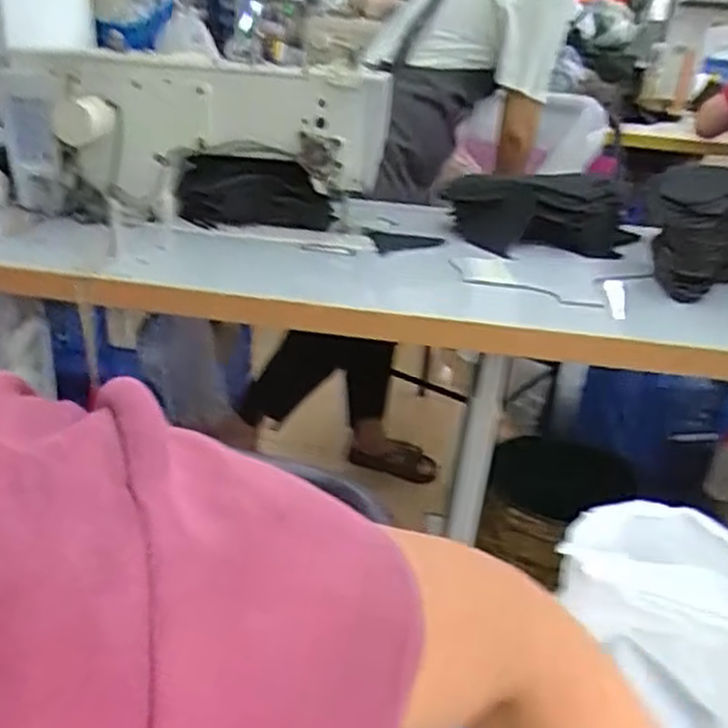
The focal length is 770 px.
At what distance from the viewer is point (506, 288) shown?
100.6 cm

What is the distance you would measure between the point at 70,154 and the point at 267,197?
28.5 centimetres

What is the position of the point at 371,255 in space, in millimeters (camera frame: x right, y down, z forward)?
(10, -151, 1088)

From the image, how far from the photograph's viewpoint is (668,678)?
0.467m

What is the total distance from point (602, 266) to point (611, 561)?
708mm

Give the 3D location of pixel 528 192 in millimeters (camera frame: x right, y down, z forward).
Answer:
(241, -250, 1152)

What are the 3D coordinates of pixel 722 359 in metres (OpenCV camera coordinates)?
(0.388, -0.004, 0.844)

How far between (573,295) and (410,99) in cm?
73.2

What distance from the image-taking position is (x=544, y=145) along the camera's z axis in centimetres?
190.6

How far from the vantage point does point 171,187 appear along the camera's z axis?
1.154 meters

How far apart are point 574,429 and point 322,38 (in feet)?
4.868

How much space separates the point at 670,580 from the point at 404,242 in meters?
0.775

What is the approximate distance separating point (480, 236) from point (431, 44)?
1.647ft

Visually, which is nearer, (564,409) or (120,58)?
(120,58)

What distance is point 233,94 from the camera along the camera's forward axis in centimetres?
109.6

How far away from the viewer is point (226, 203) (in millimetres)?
1190

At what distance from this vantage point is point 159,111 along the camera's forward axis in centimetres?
111.7

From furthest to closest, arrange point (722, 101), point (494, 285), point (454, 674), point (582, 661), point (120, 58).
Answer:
point (722, 101)
point (120, 58)
point (494, 285)
point (582, 661)
point (454, 674)

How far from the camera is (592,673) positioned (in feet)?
0.935

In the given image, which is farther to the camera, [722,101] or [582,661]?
[722,101]

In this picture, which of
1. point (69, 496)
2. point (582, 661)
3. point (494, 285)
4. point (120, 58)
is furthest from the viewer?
point (120, 58)

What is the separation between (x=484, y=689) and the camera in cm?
27.4

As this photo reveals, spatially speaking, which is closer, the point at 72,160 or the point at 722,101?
the point at 72,160
